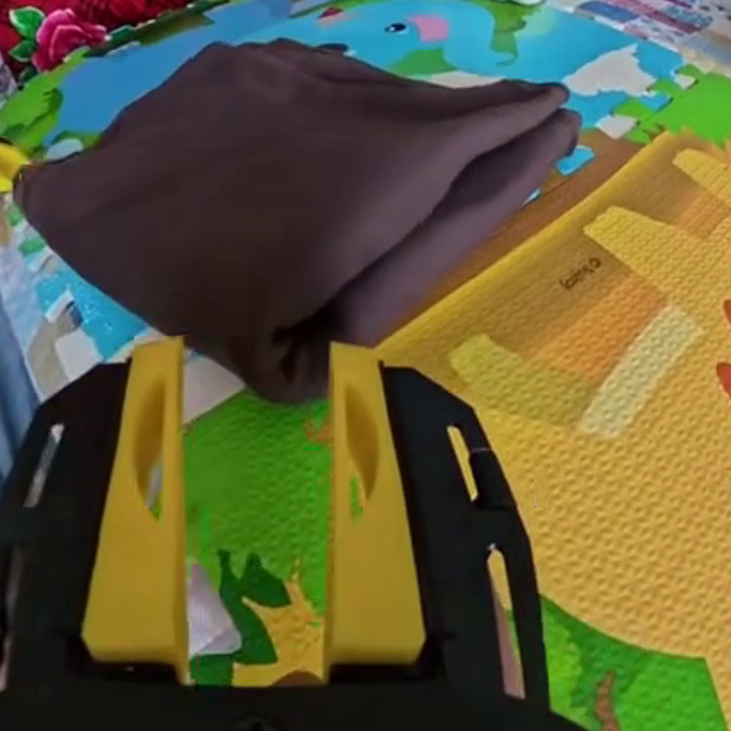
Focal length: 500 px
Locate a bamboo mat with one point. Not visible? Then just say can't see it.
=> can't see it
